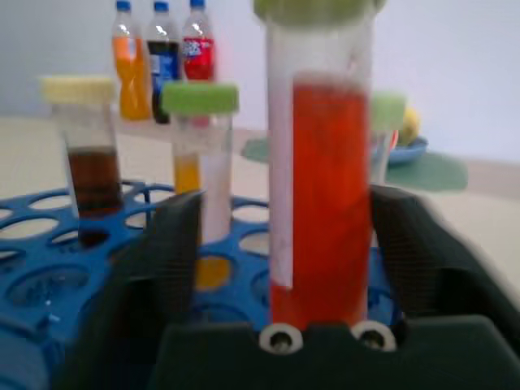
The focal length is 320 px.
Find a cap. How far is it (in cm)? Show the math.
Pixel: (190, 99)
Edge pixels: (162, 99), (238, 99)
Span in pixels = 238 − 162 = 76 px
Real span ≈ 3.2 cm
Distance = focal length × real span / span in pixels = 320 × 3.2 / 76 = 13.5 cm
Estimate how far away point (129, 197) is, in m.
0.202
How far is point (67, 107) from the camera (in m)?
0.154
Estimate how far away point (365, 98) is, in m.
0.080
